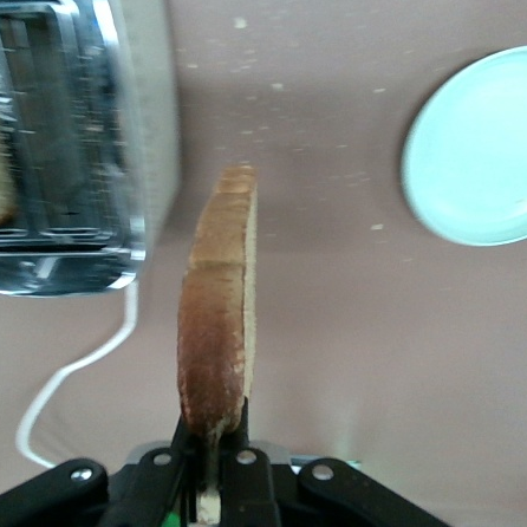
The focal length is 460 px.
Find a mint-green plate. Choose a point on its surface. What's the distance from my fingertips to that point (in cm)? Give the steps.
Where the fingertips would meet: at (215, 421), depth ≈ 16.4 cm
Mint-green plate: at (512, 143), depth ≈ 45.6 cm
Ahead = object depth − fingertip depth = 45.6 − 16.4 = 29.2 cm
Right of the fingertips ≈ 28.0 cm
Down from the fingertips ≈ -16.8 cm
Total distance = √(ahead² + right² + down²) = √(29.2² + 28.0² + (-16.8)²) = 43.8 cm
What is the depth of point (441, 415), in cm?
64.9
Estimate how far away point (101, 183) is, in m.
0.300
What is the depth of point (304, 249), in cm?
52.5
